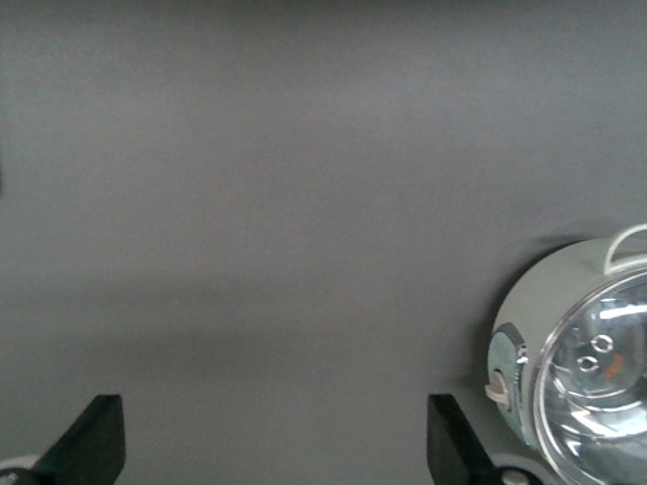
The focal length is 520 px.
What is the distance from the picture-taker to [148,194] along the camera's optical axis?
1.905 ft

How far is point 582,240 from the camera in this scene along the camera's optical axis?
1.923 ft

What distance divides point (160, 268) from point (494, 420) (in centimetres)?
43.6

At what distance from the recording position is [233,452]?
644mm

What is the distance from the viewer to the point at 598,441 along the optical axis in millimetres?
522

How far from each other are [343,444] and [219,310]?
225mm

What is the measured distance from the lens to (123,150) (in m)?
0.571

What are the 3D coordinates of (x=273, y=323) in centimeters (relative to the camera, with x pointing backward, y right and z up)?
(-61.0, -5.9, -9.5)

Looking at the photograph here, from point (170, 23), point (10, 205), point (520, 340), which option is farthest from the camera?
point (10, 205)

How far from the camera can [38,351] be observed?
24.39 inches

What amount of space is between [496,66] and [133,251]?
0.451m

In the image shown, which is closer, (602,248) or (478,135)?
(602,248)

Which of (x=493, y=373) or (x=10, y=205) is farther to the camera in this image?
(x=10, y=205)

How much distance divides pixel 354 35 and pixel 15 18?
1.220 feet

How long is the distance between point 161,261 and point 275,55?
0.266 metres

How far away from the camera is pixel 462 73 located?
55.2 centimetres

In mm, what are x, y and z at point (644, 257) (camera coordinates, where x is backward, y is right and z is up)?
(-478, 289, -14)

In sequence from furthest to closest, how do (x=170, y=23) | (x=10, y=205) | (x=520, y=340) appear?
(x=10, y=205) > (x=170, y=23) > (x=520, y=340)

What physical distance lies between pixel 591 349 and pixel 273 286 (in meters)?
0.331

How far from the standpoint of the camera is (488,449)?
63.9cm

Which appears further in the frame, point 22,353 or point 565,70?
point 22,353

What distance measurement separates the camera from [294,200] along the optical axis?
581 millimetres

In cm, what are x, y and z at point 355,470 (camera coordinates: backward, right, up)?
(-64.7, 3.9, -28.2)
